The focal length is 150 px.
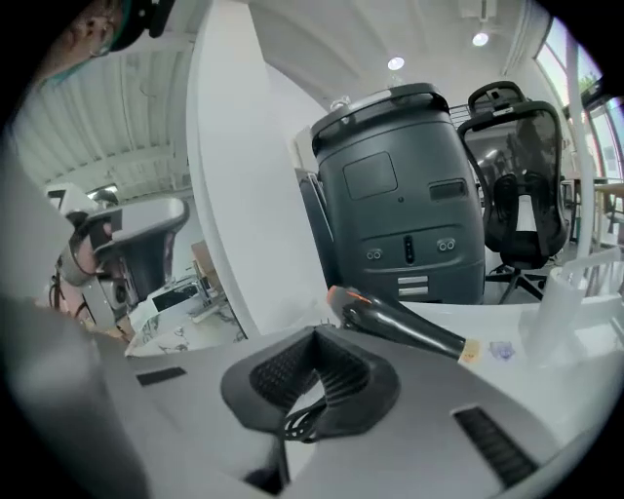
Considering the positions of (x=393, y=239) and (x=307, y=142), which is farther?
(x=307, y=142)

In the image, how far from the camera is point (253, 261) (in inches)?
11.93

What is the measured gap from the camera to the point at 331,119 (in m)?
0.36

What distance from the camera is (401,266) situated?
1.460 ft

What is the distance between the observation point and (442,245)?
36.9 centimetres

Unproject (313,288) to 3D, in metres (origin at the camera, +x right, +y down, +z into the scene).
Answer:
(-0.003, 0.115, 0.433)

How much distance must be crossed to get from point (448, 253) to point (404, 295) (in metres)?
0.20

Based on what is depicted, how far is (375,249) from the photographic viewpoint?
1.559 ft

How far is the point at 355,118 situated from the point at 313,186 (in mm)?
469

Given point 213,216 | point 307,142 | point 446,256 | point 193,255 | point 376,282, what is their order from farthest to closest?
1. point 307,142
2. point 193,255
3. point 376,282
4. point 446,256
5. point 213,216

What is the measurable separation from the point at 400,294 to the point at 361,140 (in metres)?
0.53

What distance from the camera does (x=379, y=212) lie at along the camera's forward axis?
43.4cm

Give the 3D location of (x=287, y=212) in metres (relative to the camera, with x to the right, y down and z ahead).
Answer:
(-0.071, -0.099, 0.374)

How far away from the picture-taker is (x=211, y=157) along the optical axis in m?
0.23

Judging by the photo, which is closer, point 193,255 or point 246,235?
point 246,235

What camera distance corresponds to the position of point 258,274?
1.018 feet

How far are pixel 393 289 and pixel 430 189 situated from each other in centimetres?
34.7

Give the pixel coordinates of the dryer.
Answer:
(400, 327)
